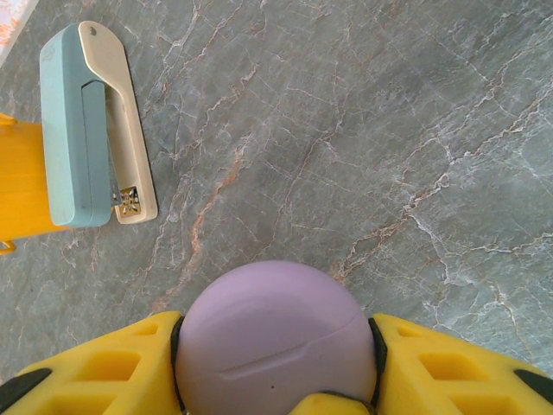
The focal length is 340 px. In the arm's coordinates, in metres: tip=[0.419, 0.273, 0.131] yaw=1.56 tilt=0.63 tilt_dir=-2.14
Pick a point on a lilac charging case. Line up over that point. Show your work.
Lilac charging case: pixel (275, 341)
Spot straight below the gripper: (281, 331)
Gap right in the picture ≈ 0.009 m
Gap up in the picture ≈ 0.008 m, after correcting for the viewing angle (in raw pixels, the point is below the landing spot)
Picture right, in the arm's axes = (cos(yaw), sin(yaw)) = (cos(1.56), sin(1.56)) = (0.011, 1.000)
Picture up, in the arm's axes = (-sin(yaw), cos(yaw)) = (-1.000, 0.011)
Move = gap right · picture right + gap up · picture up = 0.009 · (0.011, 1.000) + 0.008 · (-1.000, 0.011) = (-0.008, 0.009) m
Target = tip + move = (0.419, 0.273) + (-0.008, 0.009) = (0.411, 0.282) m
Length of the move = √((-0.008)² + 0.009²) = 0.012 m
Lined up before the move (within 0.02 m)? 0.012 < 0.02, so yes
